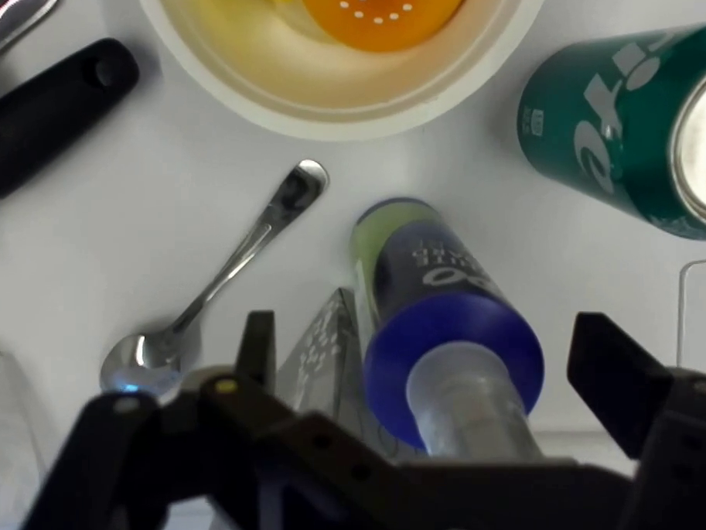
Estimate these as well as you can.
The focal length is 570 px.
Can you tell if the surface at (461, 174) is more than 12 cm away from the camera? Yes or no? Yes.
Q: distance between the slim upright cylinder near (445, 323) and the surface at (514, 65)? That's roughly 16.6 cm.
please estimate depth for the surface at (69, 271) I'd say 29.3 cm.
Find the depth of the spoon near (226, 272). It's roughly 29.3 cm from the lens.
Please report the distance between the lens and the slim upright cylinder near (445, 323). Estimated at 15.4 cm.
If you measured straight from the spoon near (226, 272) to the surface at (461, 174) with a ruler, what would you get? Roughly 12.9 cm in a straight line.
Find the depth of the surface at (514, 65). Somewhere near 27.0 cm.
